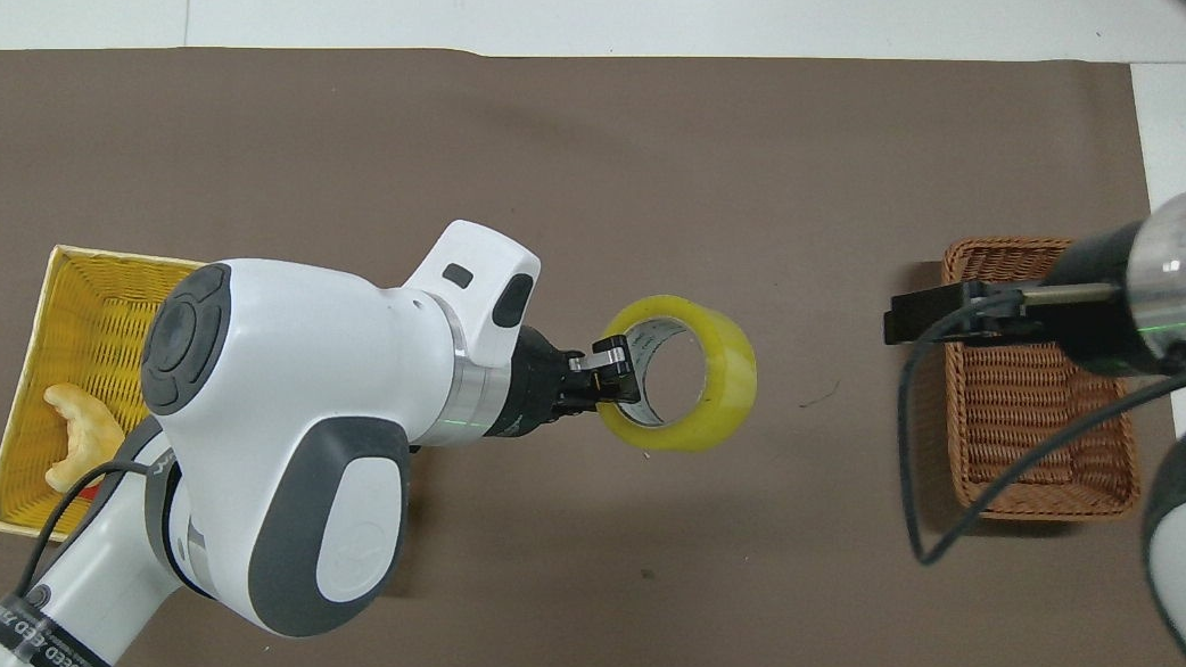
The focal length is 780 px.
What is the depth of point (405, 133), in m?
0.921
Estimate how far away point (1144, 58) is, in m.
0.940
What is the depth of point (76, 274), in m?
0.827
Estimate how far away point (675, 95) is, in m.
0.927
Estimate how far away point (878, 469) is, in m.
0.863
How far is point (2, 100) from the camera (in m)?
0.925
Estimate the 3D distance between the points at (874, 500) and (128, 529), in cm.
75.0
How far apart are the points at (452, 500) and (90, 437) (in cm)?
38.3
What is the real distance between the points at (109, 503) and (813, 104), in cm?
85.3
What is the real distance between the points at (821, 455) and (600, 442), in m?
0.246
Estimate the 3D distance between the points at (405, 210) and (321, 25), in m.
0.252
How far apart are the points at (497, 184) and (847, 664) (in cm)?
65.6
